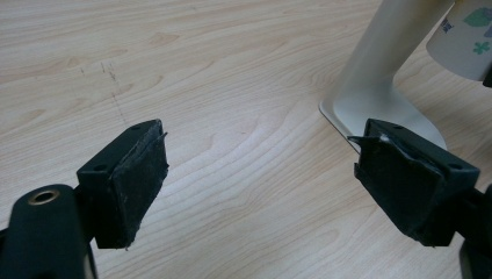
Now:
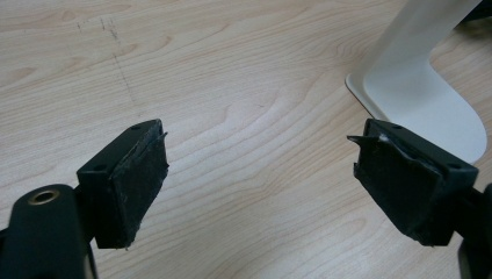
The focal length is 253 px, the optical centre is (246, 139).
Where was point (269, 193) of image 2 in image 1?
[251, 210]
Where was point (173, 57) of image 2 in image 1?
[164, 93]
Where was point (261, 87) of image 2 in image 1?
[243, 116]
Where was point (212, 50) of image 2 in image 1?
[199, 85]
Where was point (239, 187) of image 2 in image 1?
[224, 206]
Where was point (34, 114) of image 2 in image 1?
[43, 150]
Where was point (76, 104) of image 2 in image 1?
[79, 139]
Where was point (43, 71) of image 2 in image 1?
[51, 112]
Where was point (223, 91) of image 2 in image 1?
[209, 121]
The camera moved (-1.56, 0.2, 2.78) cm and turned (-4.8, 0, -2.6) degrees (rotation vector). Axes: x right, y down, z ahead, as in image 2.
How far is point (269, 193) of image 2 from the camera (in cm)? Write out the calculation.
Match in image 1: (251, 210)
Lens distortion: small
Corrected for the turn = (251, 210) rotated by (4.8, 0, 2.6) degrees = (248, 188)
Disparity in x = 248 - 269 = -21 px
Pixels from centre = 248 - 246 = 2 px
Depth = (focal length * move right - pixels from centre * move ahead) / disparity = (253 * (-1.56) - 2 * 2.78) / (-21) = (-394.68 - 5.56) / (-21) = -400.24 / (-21) = 19.1 cm
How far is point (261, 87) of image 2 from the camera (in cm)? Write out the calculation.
Match in image 1: (243, 116)
Lens distortion: small
Corrected for the turn = (243, 116) rotated by (4.8, 0, 2.6) degrees = (245, 94)
Disparity in x = 245 - 261 = -16 px
Pixels from centre = 245 - 246 = -1 px
Depth = (focal length * move right - pixels from centre * move ahead) / disparity = (253 * (-1.56) - (-1) * 2.78) / (-16) = (-394.68 - (-2.78)) / (-16) = -391.9 / (-16) = 24.5 cm
